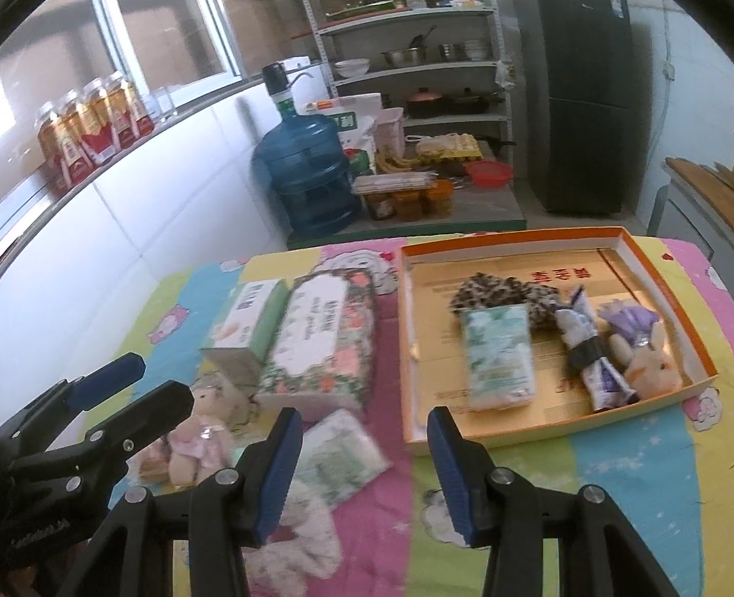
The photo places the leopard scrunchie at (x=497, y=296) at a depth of 279 millimetres.
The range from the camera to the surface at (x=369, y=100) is 1109 millimetres.
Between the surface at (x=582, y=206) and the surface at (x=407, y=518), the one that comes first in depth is the surface at (x=407, y=518).
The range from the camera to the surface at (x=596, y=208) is 1606 millimetres.
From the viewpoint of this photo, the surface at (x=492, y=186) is 1057 millimetres away.
